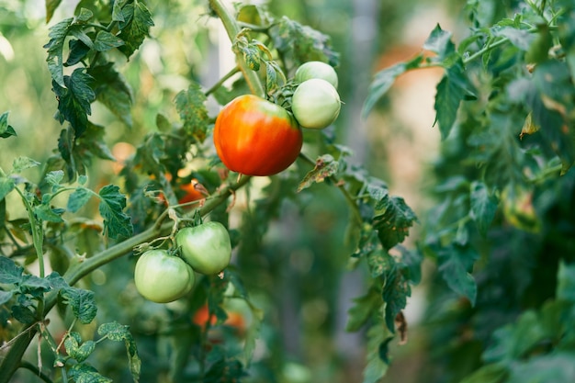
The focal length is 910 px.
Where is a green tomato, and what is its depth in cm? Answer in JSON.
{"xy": [163, 276], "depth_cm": 76.2}
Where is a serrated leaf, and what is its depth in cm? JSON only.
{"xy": [449, 98], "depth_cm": 79.0}
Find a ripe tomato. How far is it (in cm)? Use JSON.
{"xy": [256, 136], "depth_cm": 76.8}
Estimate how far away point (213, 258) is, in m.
0.783
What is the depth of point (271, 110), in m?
0.776
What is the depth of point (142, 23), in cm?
80.2
